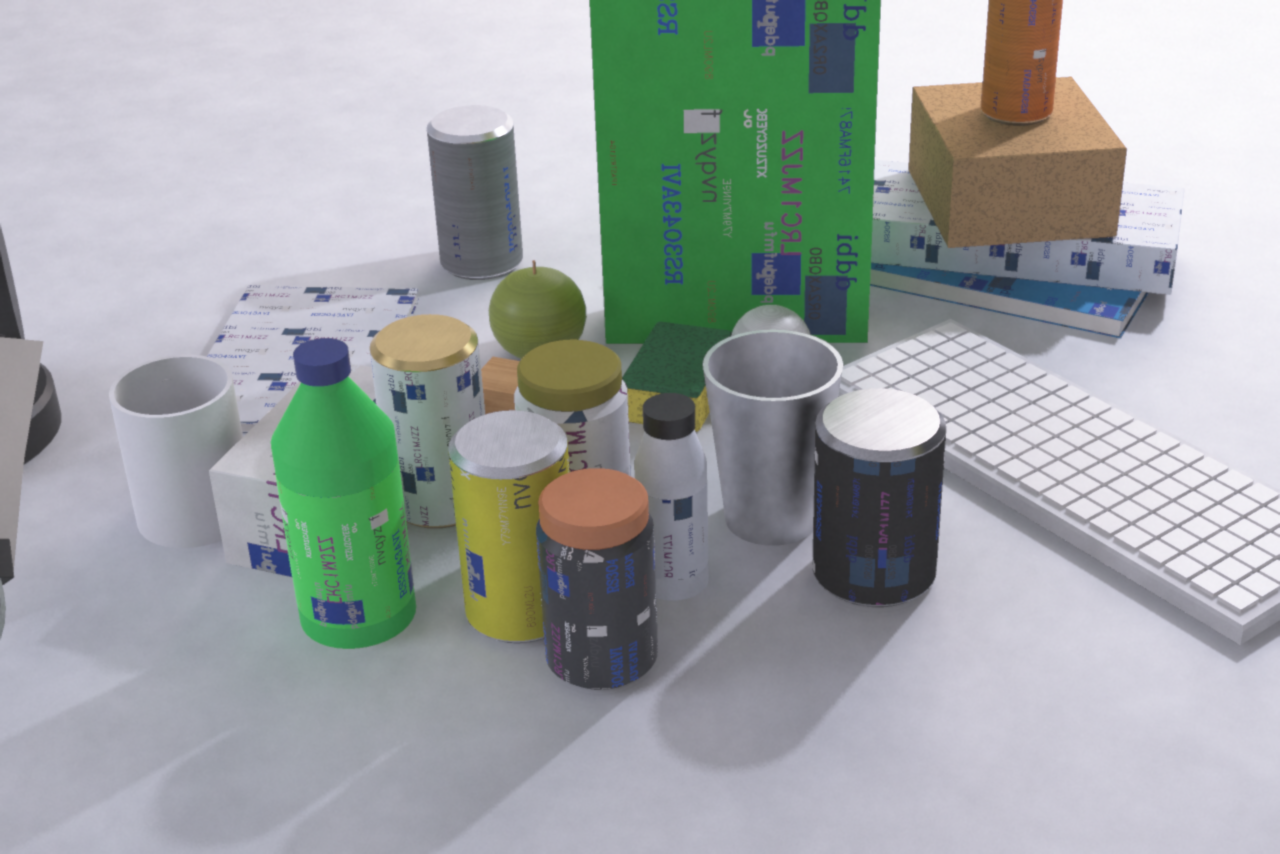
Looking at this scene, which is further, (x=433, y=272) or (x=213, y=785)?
(x=433, y=272)

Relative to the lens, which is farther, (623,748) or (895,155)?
(895,155)

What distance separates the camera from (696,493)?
105.4 centimetres

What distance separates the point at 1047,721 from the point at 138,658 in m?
0.513

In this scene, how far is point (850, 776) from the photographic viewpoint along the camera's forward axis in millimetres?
959

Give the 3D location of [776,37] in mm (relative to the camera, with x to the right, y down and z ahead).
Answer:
(90, -257, 1215)

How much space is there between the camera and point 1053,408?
1.223 metres

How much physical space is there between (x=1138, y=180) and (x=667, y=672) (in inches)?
29.28

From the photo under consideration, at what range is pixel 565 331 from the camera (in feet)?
4.261

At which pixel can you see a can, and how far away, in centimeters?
(503,517), 100.7 centimeters

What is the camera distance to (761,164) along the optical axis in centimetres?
126.4

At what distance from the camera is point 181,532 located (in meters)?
1.143

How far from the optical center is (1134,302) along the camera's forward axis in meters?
1.345

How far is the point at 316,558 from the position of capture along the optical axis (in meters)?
1.028

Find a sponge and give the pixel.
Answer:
(671,367)

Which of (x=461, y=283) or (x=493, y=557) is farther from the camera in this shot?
(x=461, y=283)

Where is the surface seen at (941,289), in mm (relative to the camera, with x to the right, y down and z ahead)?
(227, -103, 1384)

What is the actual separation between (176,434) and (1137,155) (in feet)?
2.936

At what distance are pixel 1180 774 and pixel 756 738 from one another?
0.220m
